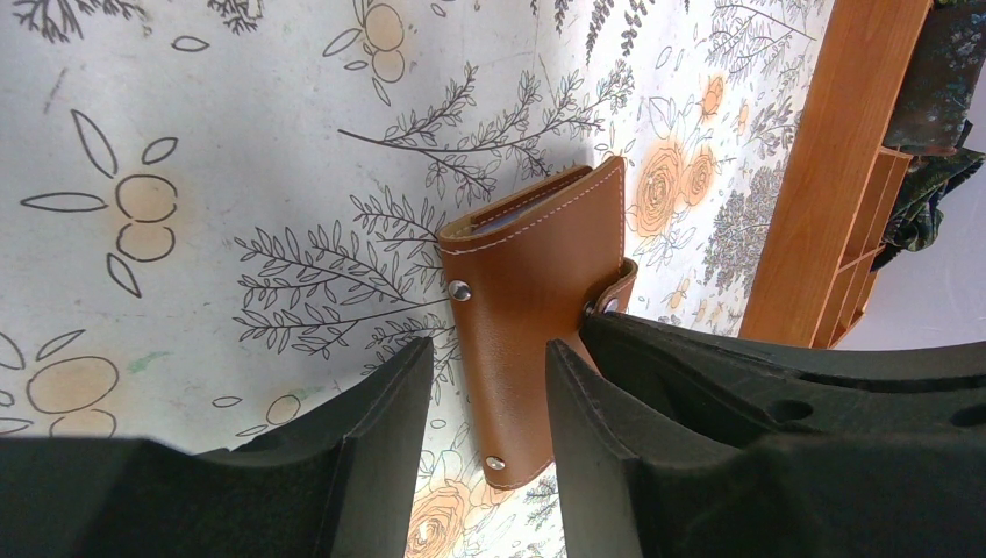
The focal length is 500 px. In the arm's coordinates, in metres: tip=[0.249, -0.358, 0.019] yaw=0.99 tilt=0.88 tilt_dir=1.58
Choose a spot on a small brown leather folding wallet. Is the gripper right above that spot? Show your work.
Small brown leather folding wallet: pixel (538, 270)
Where the gripper would land: (478, 341)
Error right in the picture ≈ 0.019 m
Error up in the picture ≈ 0.020 m
Picture right, in the arm's axes = (cos(yaw), sin(yaw)) = (cos(0.99), sin(0.99)) = (0.549, 0.836)
Picture up, in the arm's axes = (-sin(yaw), cos(yaw)) = (-0.836, 0.549)
Move = error right × picture right + error up × picture up = 0.019 × (0.549, 0.836) + 0.020 × (-0.836, 0.549) = (-0.006, 0.027) m
Goal = tip + move = (0.249, -0.358) + (-0.006, 0.027) = (0.243, -0.331) m
Length of the move = √((-0.006)² + 0.027²) = 0.028 m
Lined up (within 0.02 m)? 0.028 ≥ 0.02, so no
